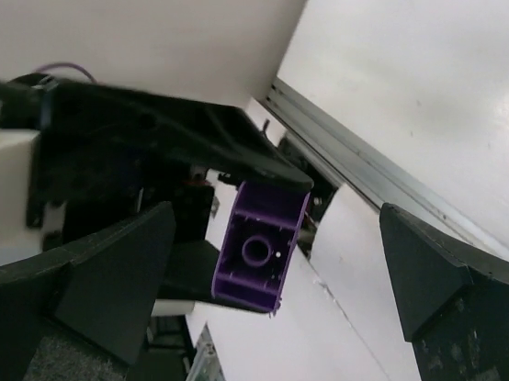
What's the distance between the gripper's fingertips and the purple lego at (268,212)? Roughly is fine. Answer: 18mm
